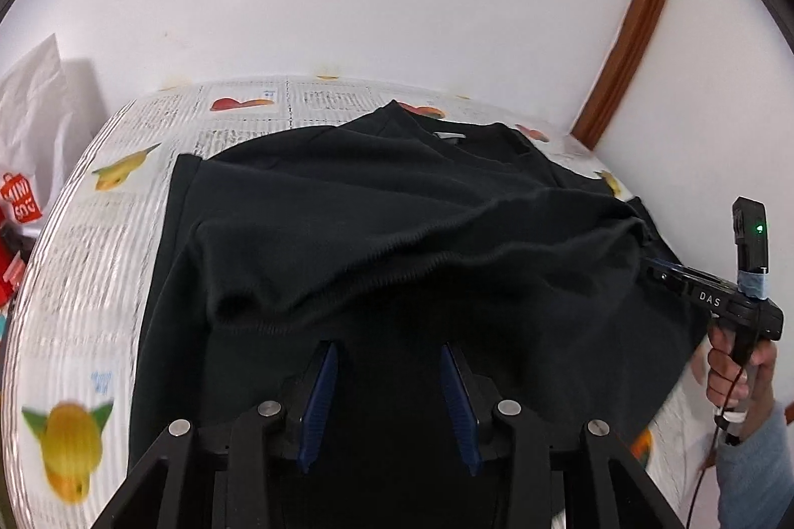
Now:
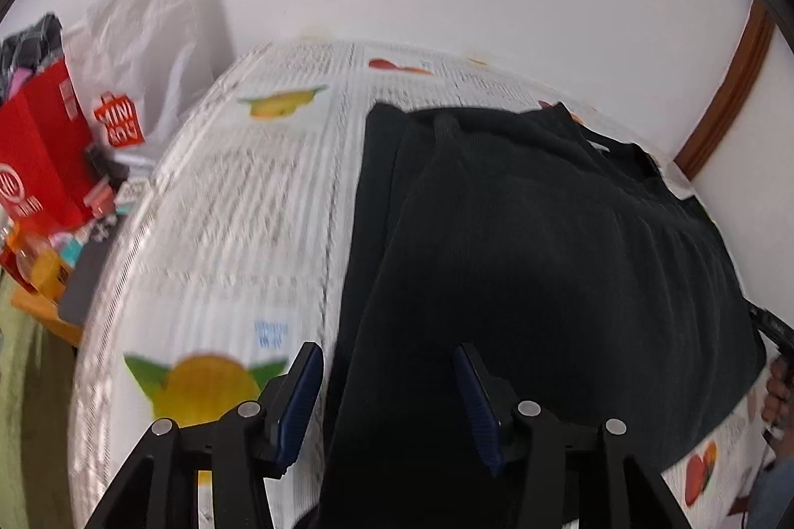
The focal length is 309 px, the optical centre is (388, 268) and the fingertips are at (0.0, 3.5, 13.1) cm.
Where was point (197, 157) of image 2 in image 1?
[59, 235]
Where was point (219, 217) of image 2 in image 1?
[70, 287]
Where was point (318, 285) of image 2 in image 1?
[128, 337]
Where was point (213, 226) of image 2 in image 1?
[66, 295]
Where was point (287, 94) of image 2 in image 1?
[127, 159]
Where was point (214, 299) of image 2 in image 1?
[68, 357]
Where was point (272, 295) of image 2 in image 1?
[101, 350]
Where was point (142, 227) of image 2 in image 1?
[26, 303]
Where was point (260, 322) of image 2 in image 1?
[95, 373]
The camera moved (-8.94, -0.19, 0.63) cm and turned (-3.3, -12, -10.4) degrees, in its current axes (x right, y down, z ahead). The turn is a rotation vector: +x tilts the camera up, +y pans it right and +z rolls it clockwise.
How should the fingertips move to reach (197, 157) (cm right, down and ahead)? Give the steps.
Match in image 1: (59, 235)
Lens distortion: too large to triangulate
Estimated depth ≈ 18.8 cm
Right of the camera ≈ -14.3 cm
Down from the camera ≈ -8.3 cm
From the fingertips = (right, down, depth) - fingertips = (-14.3, -8.3, 18.8) - (0.0, 3.5, 13.1) = (-14.3, -11.8, 5.7) cm
Between the fingers? no
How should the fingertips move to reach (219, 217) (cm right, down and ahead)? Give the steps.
Match in image 1: (70, 287)
Lens distortion: too large to triangulate
Estimated depth ≈ 16.3 cm
Right of the camera ≈ -10.1 cm
Down from the camera ≈ -3.0 cm
From the fingertips = (right, down, depth) - fingertips = (-10.1, -3.0, 16.3) - (0.0, 3.5, 13.1) = (-10.1, -6.5, 3.2) cm
Between the fingers? no
